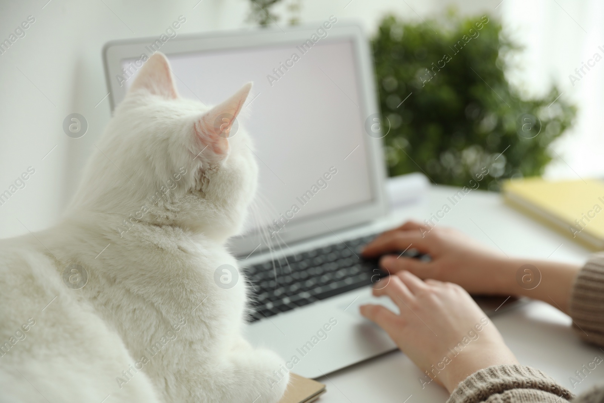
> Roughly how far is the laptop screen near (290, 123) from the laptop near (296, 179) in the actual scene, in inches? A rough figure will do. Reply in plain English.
About 2 inches, straight-line.
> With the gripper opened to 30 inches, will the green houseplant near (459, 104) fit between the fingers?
yes
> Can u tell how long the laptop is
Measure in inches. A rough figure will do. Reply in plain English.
Around 13 inches long.
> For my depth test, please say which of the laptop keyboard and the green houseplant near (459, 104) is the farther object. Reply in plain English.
It's the green houseplant.
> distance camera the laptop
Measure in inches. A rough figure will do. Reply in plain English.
23 inches.
